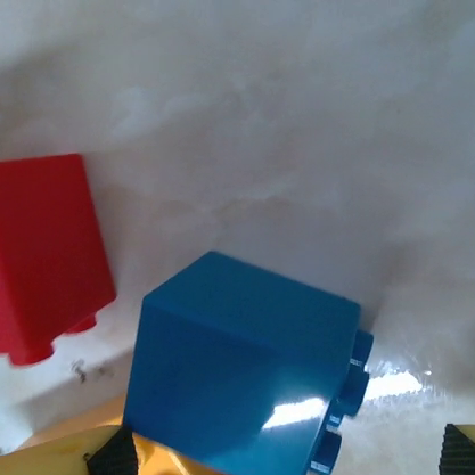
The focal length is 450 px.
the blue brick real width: 3.8 cm
